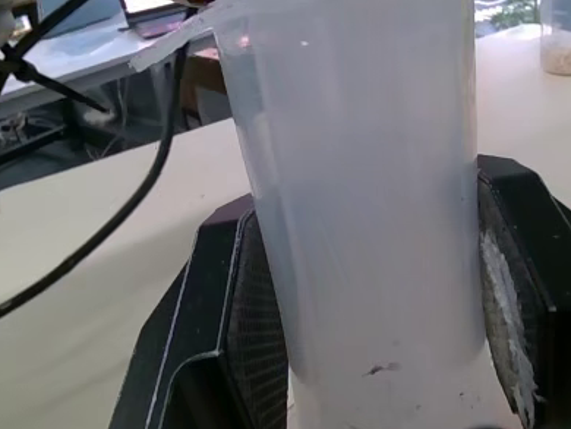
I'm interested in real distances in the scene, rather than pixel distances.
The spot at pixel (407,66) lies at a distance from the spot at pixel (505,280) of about 2.9 cm.
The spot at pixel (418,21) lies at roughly 6.8 cm from the camera.
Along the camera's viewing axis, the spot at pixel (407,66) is 7.0 cm out.
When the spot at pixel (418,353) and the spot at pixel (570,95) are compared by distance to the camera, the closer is the spot at pixel (418,353).
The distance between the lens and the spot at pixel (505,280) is 7.1 cm.
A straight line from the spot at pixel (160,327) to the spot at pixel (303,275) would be 2.3 cm long.
